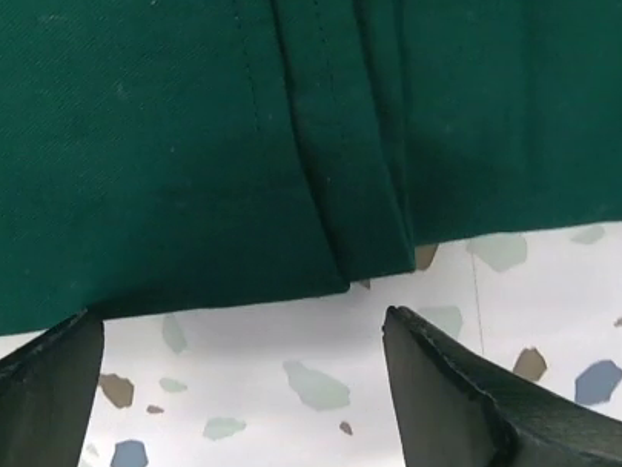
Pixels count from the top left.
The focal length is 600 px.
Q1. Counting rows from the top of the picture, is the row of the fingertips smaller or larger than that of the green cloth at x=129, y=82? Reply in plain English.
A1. The row number is larger for the fingertips.

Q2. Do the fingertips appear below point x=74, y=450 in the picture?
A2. No.

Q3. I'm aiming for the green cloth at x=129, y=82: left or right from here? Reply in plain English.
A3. Left!

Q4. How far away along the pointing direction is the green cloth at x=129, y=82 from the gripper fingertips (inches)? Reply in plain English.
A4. 0.8 in along the approach axis.

